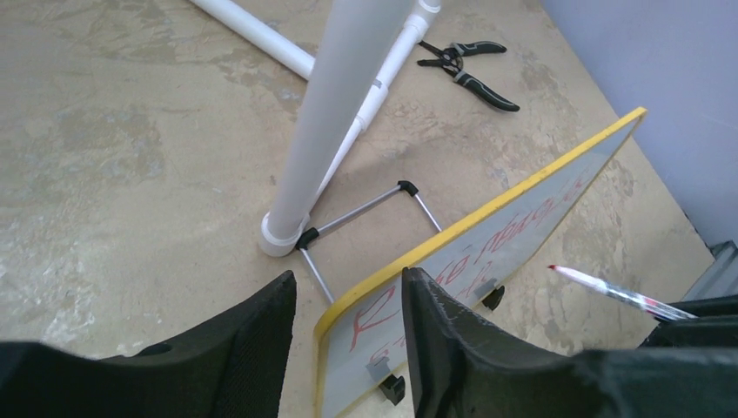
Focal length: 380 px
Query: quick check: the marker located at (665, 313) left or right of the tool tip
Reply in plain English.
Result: Aligning the TCP with the marker located at (665, 313) requires a shift to the right.
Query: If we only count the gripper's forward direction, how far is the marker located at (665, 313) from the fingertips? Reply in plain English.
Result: Moving straight along its axis, the tool tip reaches the level of the marker located at (665, 313) after 3.4 centimetres.
